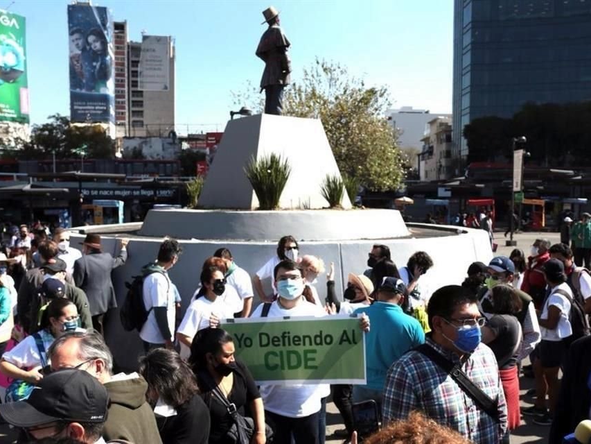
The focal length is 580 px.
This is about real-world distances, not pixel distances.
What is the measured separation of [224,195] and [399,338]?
7.80 metres

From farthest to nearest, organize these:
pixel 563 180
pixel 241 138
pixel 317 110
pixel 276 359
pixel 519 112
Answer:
pixel 519 112
pixel 563 180
pixel 317 110
pixel 241 138
pixel 276 359

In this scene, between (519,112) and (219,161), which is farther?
(519,112)

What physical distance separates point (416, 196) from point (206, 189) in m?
39.3

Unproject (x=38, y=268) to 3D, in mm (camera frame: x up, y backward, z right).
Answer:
(-487, -6025, -2676)

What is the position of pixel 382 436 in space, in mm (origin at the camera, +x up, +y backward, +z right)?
(-622, -1684, 251)

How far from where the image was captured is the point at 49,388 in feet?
7.08

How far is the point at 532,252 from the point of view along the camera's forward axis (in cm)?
933

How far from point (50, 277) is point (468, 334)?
13.4ft

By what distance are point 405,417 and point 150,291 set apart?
3316mm

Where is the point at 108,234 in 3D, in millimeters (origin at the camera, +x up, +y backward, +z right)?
(-236, -10661, -3444)

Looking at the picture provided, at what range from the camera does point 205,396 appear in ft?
10.9

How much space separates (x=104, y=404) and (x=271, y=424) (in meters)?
2.03

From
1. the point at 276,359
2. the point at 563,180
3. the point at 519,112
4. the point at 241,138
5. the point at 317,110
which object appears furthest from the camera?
the point at 519,112

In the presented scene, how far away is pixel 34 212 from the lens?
126ft

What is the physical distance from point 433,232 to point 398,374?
974cm

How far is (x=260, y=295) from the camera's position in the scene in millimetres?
6756

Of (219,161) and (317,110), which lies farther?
(317,110)

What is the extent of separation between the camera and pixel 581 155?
6317 cm

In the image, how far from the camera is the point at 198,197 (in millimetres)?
12294

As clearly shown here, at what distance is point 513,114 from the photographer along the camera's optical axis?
2663 inches

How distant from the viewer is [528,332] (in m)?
5.06

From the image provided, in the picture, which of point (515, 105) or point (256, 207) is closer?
point (256, 207)
